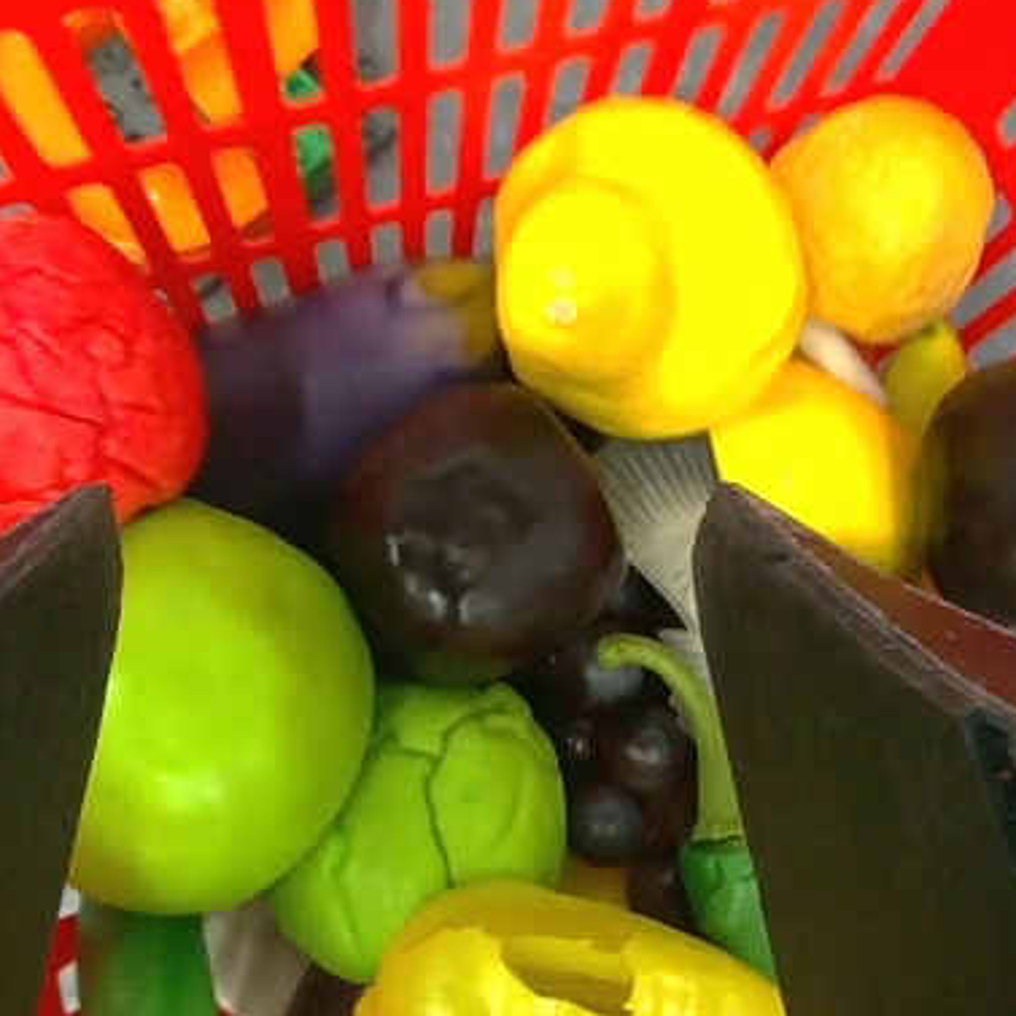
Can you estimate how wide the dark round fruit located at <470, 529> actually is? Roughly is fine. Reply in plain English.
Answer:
2 inches or so.
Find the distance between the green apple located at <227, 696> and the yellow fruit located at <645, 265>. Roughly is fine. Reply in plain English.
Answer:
roughly 4 inches
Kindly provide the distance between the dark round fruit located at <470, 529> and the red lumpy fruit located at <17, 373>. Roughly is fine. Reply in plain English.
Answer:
They're about 4 inches apart.
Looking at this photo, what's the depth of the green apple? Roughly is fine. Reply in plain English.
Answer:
8 inches, roughly.
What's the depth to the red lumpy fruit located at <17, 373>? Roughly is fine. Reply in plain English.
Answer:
Looks like 8 inches.
